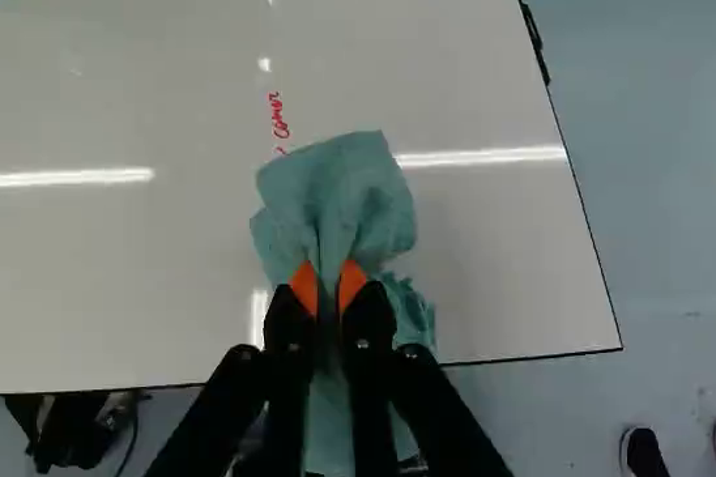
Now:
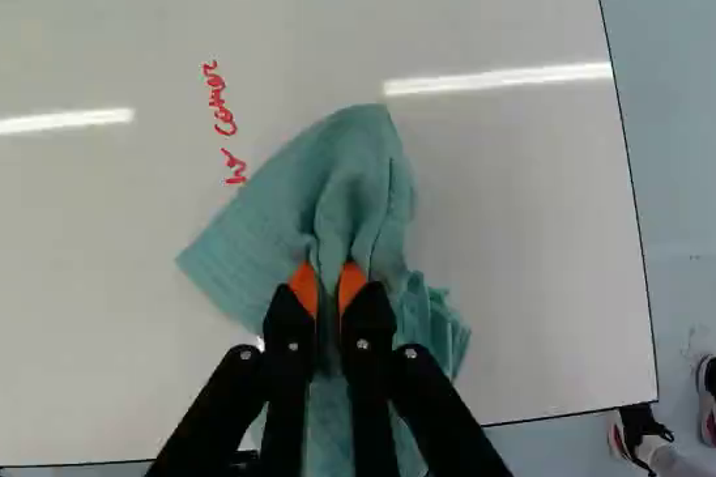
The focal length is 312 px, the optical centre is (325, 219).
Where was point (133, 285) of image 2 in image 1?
[204, 237]
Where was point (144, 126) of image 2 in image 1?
[224, 130]
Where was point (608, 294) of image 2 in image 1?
[565, 259]
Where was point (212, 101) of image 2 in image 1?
[273, 116]
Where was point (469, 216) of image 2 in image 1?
[455, 198]
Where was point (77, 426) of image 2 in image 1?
[142, 349]
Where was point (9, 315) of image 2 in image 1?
[105, 255]
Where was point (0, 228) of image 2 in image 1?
[110, 191]
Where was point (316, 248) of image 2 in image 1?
moved
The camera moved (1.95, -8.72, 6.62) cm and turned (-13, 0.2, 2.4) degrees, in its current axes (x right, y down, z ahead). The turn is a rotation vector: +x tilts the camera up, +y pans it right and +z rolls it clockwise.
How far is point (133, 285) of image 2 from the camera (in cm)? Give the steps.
Match in image 1: (204, 237)
Lens distortion: small
With the camera's turn undone = (204, 237) rotated by (13, -0.2, -2.4) degrees = (201, 171)
Shift in y = 171 − 285 = -114 px
Pixels from centre = 171 − 219 = -48 px
Depth = (focal length × move down − pixels from centre × move ahead) ÷ shift = (312 × (-8.72) − (-48) × 6.62) ÷ (-114) = (-2720.64 − (-317.76)) ÷ (-114) = -2402.88 ÷ (-114) = 21.1 cm
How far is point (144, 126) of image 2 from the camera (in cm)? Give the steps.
Match in image 1: (224, 130)
Lens distortion: small
With the camera's turn undone = (224, 130) rotated by (13, -0.2, -2.4) degrees = (207, 51)
Shift in y = 51 − 126 = -75 px
Pixels from centre = 51 − 219 = -168 px
Depth = (focal length × move down − pixels from centre × move ahead) ÷ shift = (312 × (-8.72) − (-168) × 6.62) ÷ (-75) = (-2720.64 − (-1112.16)) ÷ (-75) = -1608.48 ÷ (-75) = 21.4 cm
